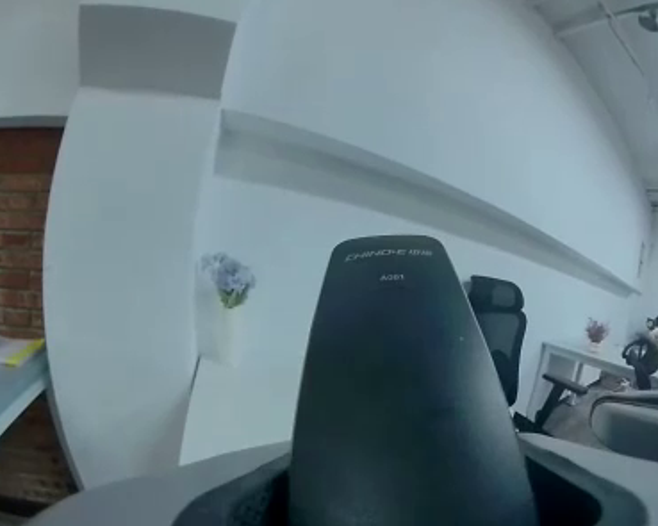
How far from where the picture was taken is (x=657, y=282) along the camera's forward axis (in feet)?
6.995

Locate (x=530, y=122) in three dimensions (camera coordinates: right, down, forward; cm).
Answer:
(102.3, -83.0, 113.9)

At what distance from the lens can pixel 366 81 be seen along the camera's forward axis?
2.754 feet

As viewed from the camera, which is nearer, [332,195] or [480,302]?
[332,195]

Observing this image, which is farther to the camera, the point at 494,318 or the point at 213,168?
the point at 494,318

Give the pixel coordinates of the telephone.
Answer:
(403,405)

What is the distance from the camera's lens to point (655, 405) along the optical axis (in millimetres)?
68

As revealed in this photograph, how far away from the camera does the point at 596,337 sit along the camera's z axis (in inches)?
48.80

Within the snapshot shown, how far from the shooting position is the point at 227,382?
2.302 feet

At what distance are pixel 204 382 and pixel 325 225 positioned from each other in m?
0.630

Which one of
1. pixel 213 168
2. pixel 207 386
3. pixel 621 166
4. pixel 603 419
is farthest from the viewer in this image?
pixel 621 166

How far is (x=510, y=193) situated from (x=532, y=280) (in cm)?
72.3

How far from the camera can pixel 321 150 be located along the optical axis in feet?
3.090

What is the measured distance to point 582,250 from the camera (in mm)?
1396

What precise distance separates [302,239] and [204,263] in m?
0.331

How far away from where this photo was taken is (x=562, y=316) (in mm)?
1594

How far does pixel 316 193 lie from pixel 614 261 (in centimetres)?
284.3

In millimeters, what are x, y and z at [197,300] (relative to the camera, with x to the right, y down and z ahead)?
(-412, 105, 844)
